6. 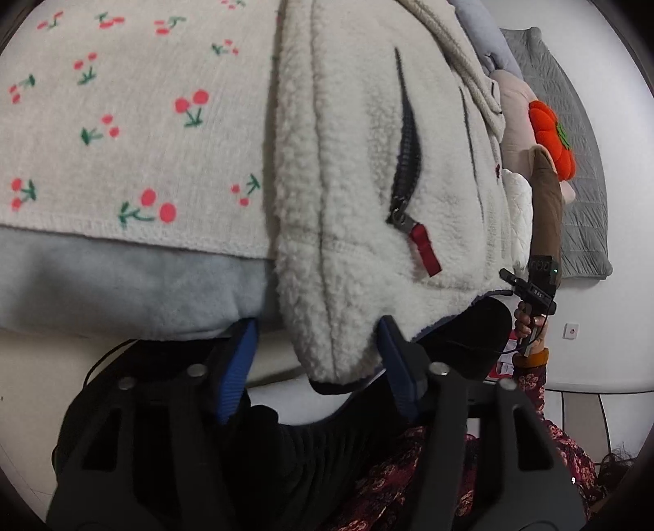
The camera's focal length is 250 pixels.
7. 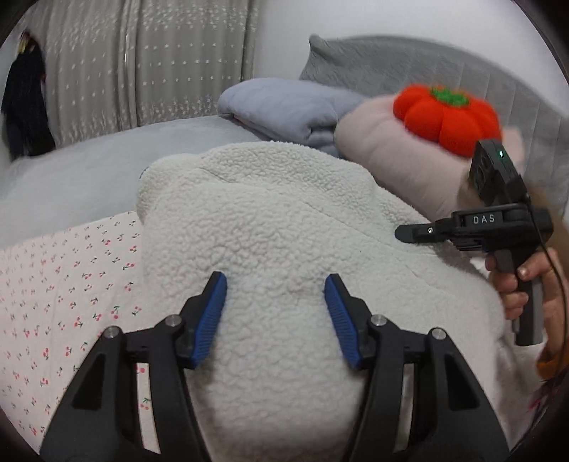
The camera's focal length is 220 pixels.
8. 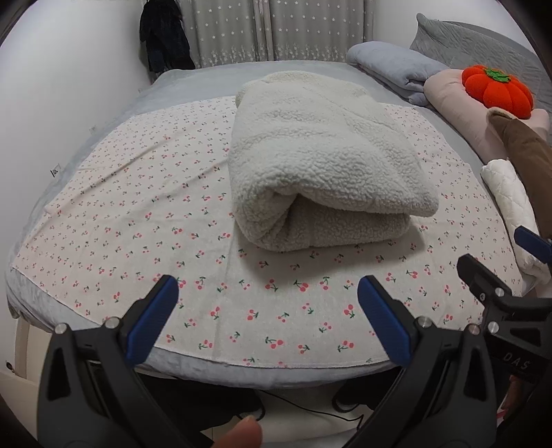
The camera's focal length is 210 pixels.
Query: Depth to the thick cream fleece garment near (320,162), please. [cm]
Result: 17.5 cm
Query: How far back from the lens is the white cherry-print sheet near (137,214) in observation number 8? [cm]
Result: 32.1 cm
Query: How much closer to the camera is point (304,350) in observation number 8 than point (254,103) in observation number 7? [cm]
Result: 60.3 cm
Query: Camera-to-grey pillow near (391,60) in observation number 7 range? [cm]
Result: 82.7 cm
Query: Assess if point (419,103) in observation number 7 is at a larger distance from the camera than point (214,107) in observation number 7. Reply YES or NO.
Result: NO
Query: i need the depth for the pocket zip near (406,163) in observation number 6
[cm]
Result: 12.6 cm
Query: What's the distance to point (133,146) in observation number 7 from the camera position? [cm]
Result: 67.6 cm
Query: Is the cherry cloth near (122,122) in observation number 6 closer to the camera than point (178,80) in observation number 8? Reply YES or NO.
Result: YES
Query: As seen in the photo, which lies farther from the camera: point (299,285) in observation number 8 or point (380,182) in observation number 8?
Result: Point (299,285) in observation number 8
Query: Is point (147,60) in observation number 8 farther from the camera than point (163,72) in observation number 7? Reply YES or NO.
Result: YES
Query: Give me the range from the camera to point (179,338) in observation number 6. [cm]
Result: 8.8 cm
